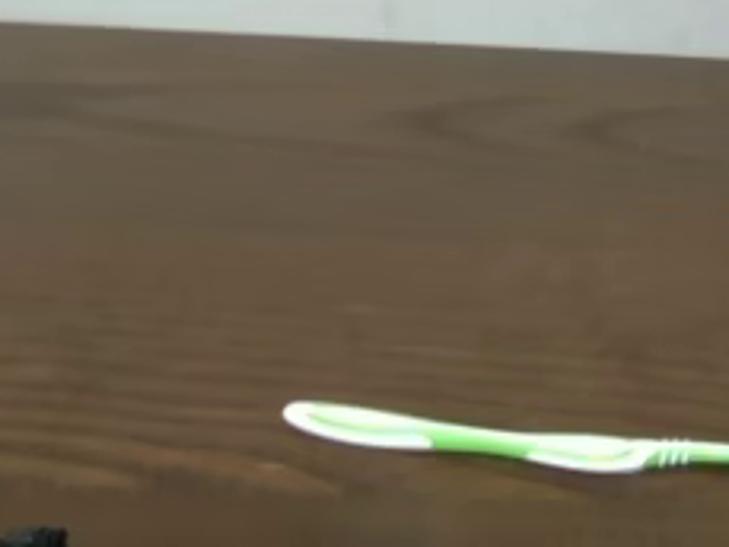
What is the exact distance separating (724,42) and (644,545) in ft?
1.231

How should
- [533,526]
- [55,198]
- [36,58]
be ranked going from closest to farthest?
[533,526] < [55,198] < [36,58]

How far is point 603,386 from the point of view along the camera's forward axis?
365 millimetres

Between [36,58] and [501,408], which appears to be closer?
[501,408]

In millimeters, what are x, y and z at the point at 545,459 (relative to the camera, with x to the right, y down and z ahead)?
(59, 59, 329)

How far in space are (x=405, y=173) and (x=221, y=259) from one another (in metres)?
0.101

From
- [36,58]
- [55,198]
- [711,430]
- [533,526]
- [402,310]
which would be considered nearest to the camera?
[533,526]

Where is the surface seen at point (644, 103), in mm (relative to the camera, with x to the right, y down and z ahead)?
(152, -92, 543)

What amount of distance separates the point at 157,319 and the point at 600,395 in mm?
168

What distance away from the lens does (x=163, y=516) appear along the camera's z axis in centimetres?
32.9

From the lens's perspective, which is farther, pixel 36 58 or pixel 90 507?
pixel 36 58

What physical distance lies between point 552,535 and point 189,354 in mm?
150

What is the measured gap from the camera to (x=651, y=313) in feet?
1.298

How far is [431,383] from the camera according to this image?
36.9cm

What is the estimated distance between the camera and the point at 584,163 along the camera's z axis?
0.493 metres

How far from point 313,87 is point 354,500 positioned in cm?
29.5

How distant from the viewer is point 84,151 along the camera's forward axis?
1.683ft

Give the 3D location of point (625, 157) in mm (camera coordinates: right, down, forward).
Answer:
(130, -57, 498)

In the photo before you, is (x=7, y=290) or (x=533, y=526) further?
(x=7, y=290)

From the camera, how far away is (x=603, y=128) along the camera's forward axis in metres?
0.520

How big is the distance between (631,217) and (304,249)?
0.144m

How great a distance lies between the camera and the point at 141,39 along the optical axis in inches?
24.42

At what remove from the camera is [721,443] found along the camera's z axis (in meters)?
0.338
